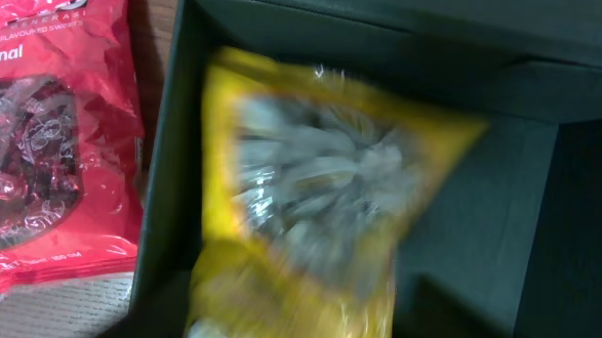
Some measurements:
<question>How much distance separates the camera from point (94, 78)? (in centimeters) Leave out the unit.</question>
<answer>15</answer>
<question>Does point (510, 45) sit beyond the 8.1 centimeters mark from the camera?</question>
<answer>yes</answer>
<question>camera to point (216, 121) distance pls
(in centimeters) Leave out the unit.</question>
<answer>12</answer>
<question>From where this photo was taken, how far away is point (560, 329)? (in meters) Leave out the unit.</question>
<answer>0.17</answer>
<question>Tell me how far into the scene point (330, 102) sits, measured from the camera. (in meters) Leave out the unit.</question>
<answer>0.13</answer>
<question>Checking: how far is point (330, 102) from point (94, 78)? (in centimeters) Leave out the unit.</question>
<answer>11</answer>
